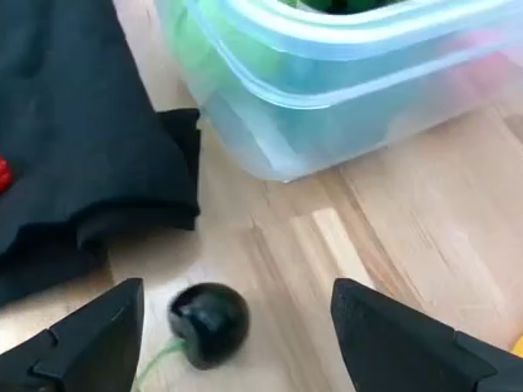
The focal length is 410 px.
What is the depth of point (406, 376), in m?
0.074
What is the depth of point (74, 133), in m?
0.148
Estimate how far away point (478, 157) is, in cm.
17.3
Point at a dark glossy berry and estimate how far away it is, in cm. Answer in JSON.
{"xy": [208, 311], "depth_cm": 12.5}
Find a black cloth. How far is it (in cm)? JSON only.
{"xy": [1, 75], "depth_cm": 17.1}
